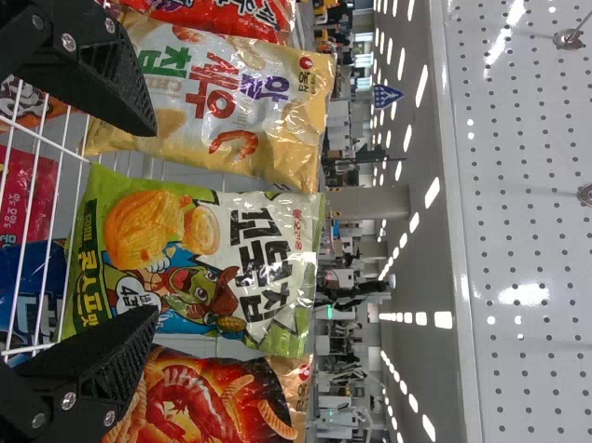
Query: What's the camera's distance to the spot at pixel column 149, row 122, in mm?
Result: 151 millimeters.
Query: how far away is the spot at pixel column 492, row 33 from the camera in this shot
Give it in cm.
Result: 41.6 centimeters.
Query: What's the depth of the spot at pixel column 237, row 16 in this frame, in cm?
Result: 41.9 centimeters.
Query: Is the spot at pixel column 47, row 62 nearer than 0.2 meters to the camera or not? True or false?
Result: True.
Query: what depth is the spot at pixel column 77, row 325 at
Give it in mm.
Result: 313 millimeters.
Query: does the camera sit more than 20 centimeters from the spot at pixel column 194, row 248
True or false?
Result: True.
